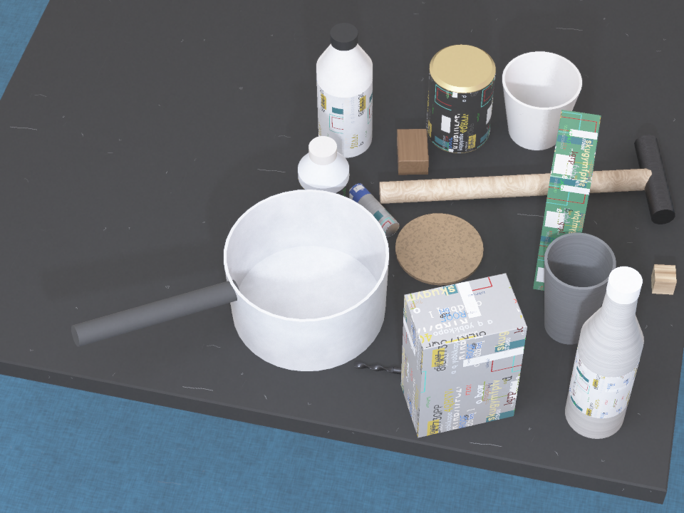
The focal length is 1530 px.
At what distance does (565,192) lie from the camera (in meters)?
1.521

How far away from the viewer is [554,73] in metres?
1.767

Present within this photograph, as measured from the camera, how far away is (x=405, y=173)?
1.755 meters

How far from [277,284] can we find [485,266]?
22.9cm

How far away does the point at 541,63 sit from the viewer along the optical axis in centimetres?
176.4

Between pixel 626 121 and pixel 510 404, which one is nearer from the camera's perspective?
pixel 510 404

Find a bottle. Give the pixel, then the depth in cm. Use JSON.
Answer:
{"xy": [345, 92], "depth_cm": 168.6}

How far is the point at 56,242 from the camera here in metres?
1.704

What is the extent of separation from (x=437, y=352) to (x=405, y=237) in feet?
0.955

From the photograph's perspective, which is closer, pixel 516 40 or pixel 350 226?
pixel 350 226

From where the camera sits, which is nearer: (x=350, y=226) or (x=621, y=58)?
(x=350, y=226)

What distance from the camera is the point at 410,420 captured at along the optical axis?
5.121ft

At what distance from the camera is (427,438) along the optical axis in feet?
5.079

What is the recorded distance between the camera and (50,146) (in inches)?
70.44

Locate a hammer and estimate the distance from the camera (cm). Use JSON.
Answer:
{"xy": [539, 184], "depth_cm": 171.7}

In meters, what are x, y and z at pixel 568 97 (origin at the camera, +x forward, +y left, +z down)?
(1.763, -0.261, -0.183)

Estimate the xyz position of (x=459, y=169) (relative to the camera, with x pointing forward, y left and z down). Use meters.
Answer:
(1.761, -0.135, -0.100)

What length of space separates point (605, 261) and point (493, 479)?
3.233 feet

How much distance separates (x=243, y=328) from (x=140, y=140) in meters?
0.320
